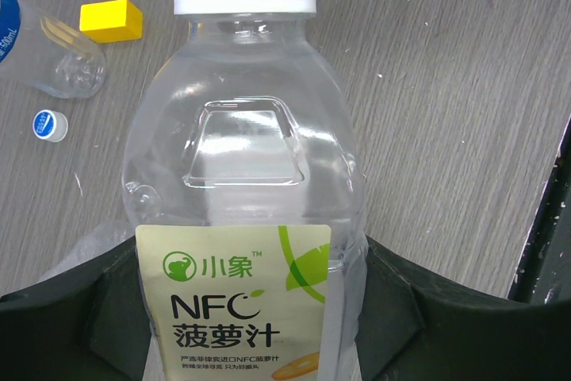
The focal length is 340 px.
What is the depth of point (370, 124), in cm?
26.4
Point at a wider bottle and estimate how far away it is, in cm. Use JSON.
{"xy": [243, 180], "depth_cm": 8.4}
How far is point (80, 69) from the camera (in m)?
0.302
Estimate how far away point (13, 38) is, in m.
0.237
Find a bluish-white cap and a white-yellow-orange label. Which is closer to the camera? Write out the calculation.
Bluish-white cap: at (49, 123), depth ~ 33.1 cm
White-yellow-orange label: at (234, 278), depth ~ 9.1 cm
Compare the depths: 9.1 < 33.1
Closer: white-yellow-orange label
